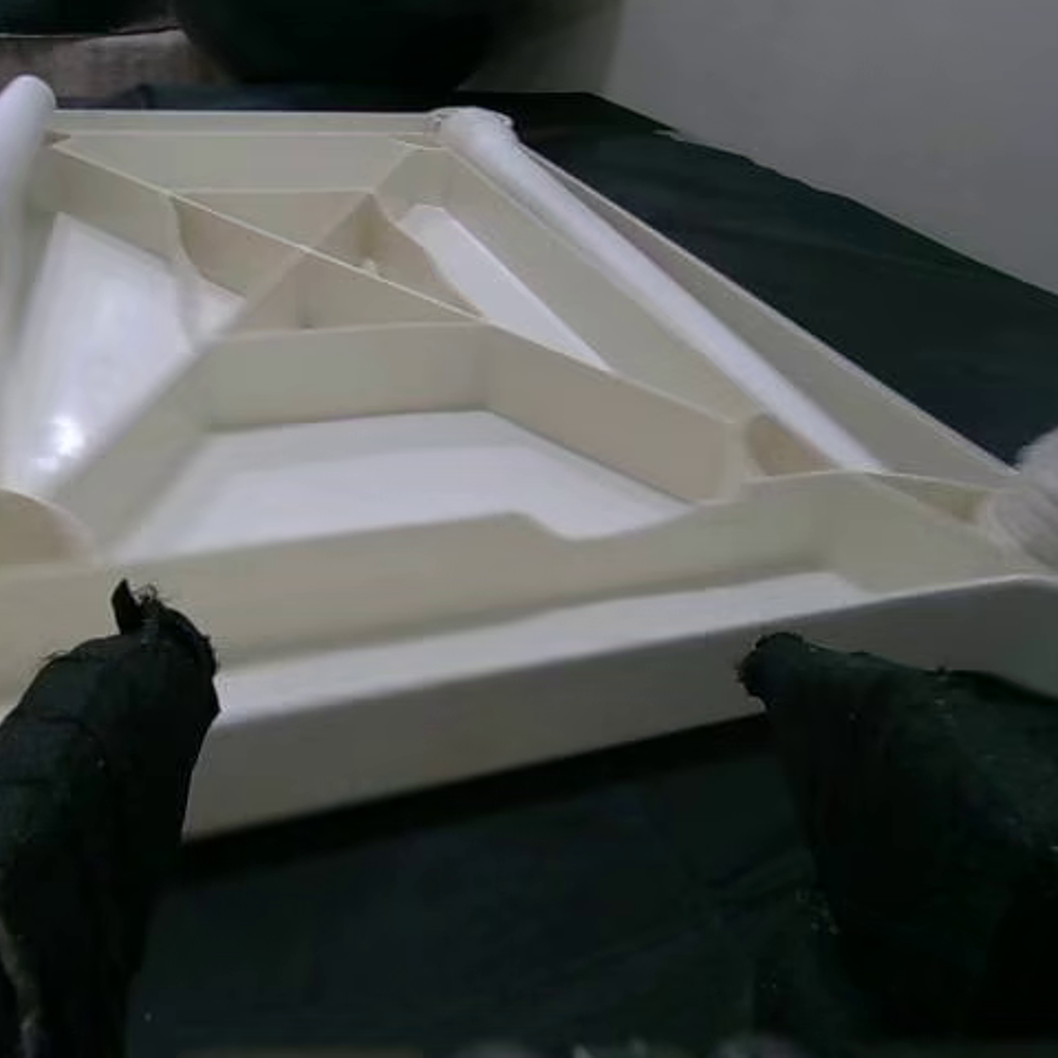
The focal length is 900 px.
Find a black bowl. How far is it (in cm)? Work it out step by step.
Pixel: (426, 45)
Endpoints: (199, 45), (490, 45)
Span in pixels = 490 - 199 = 291 px
Real span ≈ 27.5 cm
Depth = focal length * real span / span in pixels = 900 * 27.5 / 291 = 85.1 cm
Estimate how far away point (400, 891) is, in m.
0.168
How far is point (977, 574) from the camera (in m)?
0.226
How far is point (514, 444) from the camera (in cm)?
29.1
